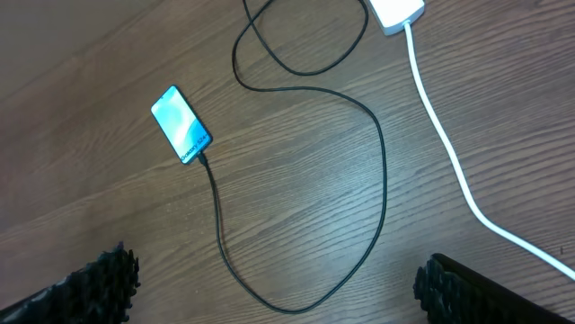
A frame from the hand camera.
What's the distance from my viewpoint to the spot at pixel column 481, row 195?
About 36.9 cm.
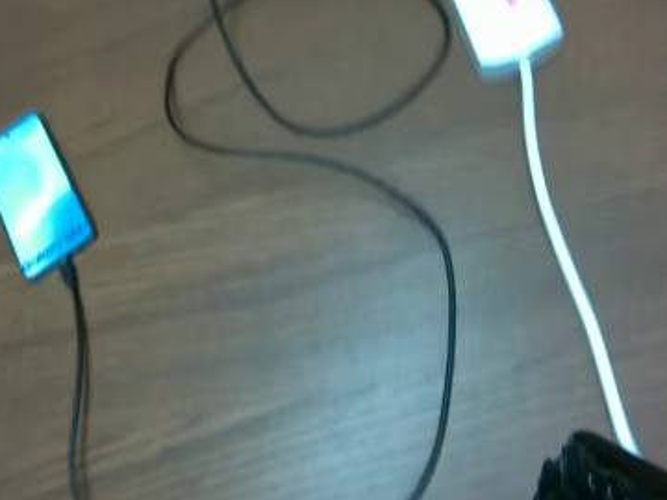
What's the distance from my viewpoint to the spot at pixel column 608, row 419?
About 38.4 cm.
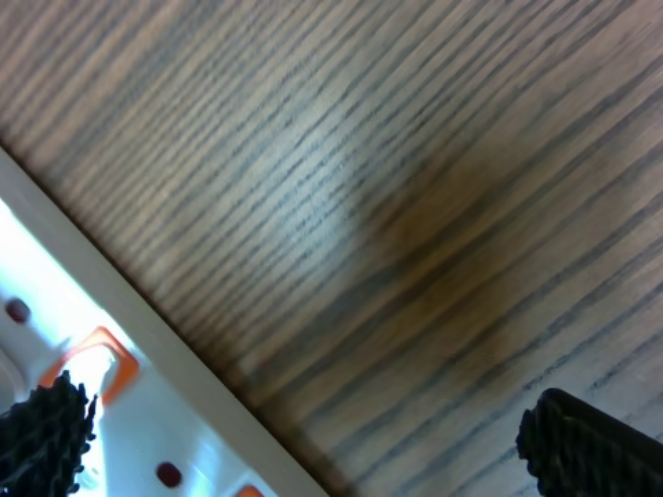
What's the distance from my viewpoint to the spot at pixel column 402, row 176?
About 11.6 cm.
